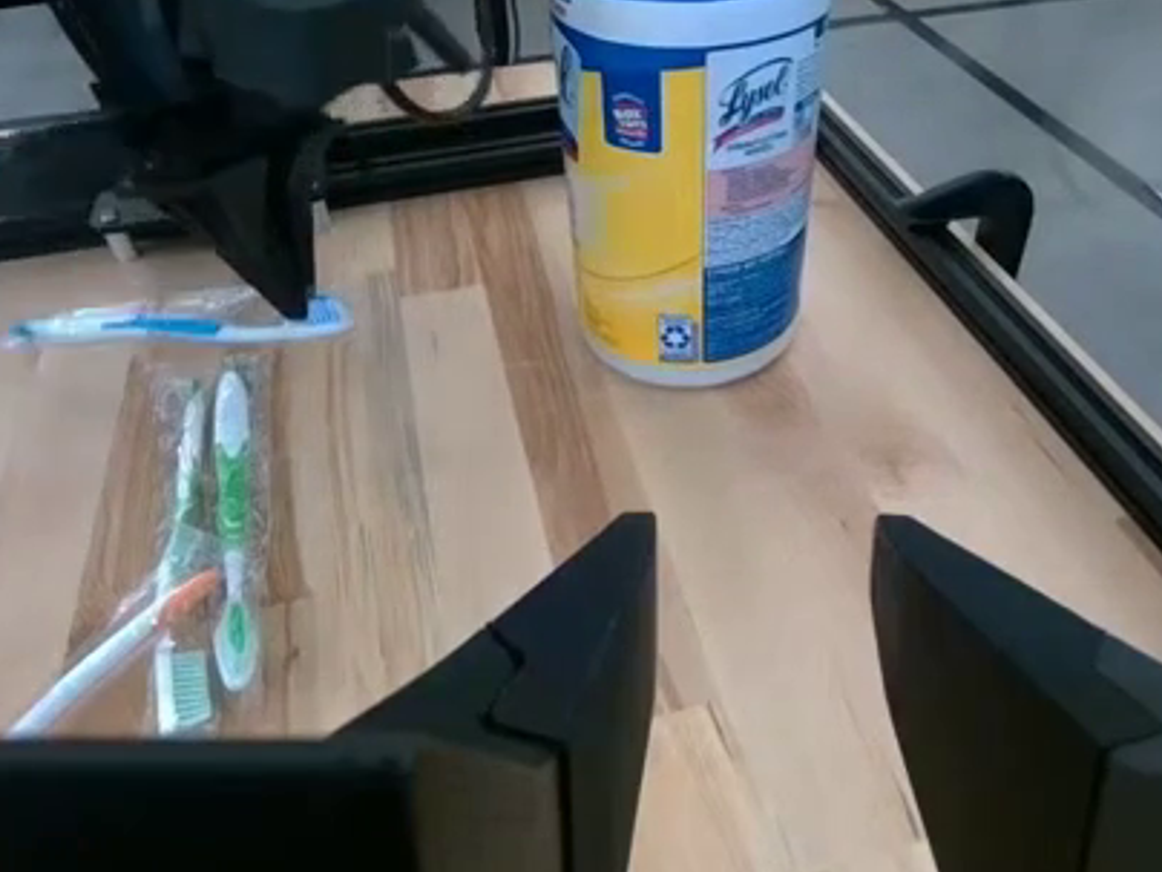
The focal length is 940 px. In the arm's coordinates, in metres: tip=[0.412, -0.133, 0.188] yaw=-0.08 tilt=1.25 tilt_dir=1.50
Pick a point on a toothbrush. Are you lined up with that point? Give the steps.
Toothbrush: pixel (237, 634)
Where the gripper would land, going straight down: below the picture
Offset right in the picture ≈ -0.169 m
Offset up in the picture ≈ 0.128 m
Picture right, in the arm's axes = (cos(yaw), sin(yaw)) = (cos(-0.08), sin(-0.08)) = (0.997, -0.080)
Picture up, in the arm's axes = (-sin(yaw), cos(yaw)) = (0.080, 0.997)
Move = offset right · picture right + offset up · picture up = -0.169 · (0.997, -0.080) + 0.128 · (0.080, 0.997) = (-0.158, 0.141) m
Target = tip + move = (0.412, -0.133) + (-0.158, 0.141) = (0.254, 0.008) m
Distance to move = √((-0.158)² + 0.141²) = 0.212 m
Lined up (within 0.02 m)? 0.212 ≥ 0.02, so no
